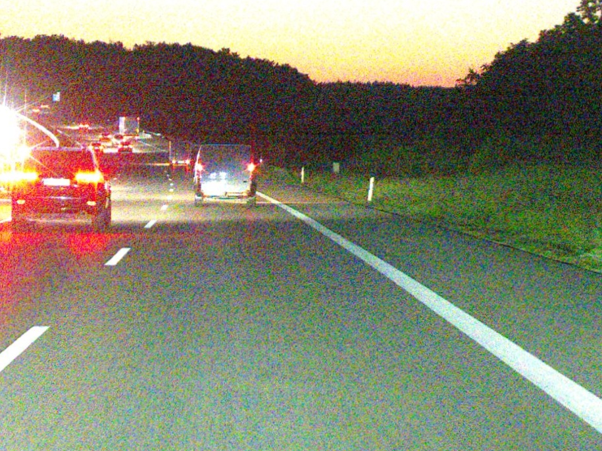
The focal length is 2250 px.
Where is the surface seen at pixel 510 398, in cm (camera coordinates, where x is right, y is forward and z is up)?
(134, 1453, -110)

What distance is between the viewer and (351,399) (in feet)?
46.3

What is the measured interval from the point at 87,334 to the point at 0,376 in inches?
143

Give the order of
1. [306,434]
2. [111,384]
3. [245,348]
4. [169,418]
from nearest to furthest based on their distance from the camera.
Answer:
[306,434], [169,418], [111,384], [245,348]

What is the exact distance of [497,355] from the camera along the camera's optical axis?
17.5 m

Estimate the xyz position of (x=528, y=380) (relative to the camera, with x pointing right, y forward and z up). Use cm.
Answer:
(155, 1547, -106)

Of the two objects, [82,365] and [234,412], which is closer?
[234,412]

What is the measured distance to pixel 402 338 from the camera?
18897 mm

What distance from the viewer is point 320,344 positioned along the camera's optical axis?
18.3 meters

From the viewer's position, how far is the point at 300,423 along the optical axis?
12.8 m

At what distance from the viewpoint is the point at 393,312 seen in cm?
2222

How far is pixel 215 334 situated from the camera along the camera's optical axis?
19.2 meters

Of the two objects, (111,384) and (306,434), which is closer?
(306,434)

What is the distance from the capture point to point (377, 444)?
39.1 feet

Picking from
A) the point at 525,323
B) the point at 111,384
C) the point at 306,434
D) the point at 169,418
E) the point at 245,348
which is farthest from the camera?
the point at 525,323

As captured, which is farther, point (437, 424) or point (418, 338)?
point (418, 338)

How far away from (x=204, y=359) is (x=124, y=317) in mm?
4119

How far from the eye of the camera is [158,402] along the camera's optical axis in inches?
548

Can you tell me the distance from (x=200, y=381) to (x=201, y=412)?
69.3 inches

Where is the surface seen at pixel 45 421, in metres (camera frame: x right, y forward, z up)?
(-1.45, 12.79, -1.11)

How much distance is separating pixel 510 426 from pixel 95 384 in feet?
10.6

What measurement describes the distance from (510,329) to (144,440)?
8341mm

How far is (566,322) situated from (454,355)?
3736mm
